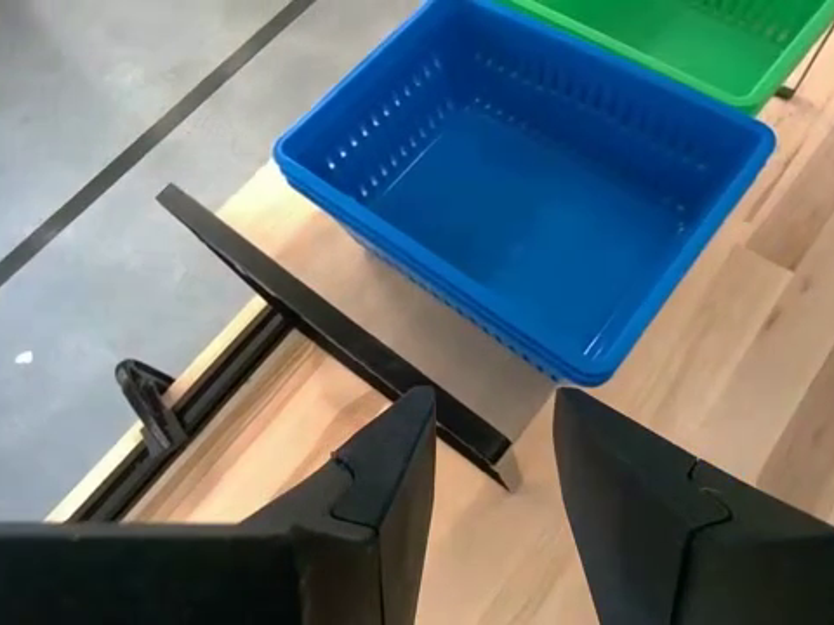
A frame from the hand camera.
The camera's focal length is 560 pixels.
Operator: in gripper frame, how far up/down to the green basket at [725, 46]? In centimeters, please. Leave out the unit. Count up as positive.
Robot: +9.1
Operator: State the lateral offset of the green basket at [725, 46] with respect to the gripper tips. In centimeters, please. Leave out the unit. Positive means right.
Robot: +13.8
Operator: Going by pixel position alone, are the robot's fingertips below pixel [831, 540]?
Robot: no
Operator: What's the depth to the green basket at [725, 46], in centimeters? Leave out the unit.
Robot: 30.6
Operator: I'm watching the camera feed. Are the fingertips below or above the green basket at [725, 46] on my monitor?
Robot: below
